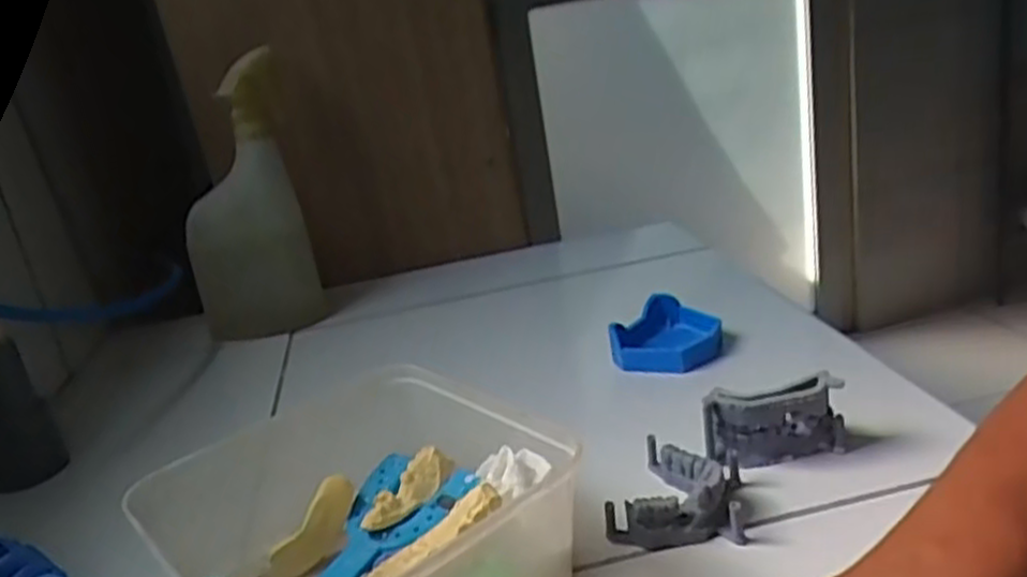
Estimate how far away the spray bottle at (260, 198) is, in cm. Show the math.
Edge pixels: (233, 63), (292, 331)
Physical span ≈ 24.8 cm
Span in pixels = √((292 - 233)² + (331 - 63)²) = 274 px
Focal length ≈ 820 px
Distance from the camera = focal length · physical span / span in pixels = 820 · 24.8 / 274 = 74.2 cm
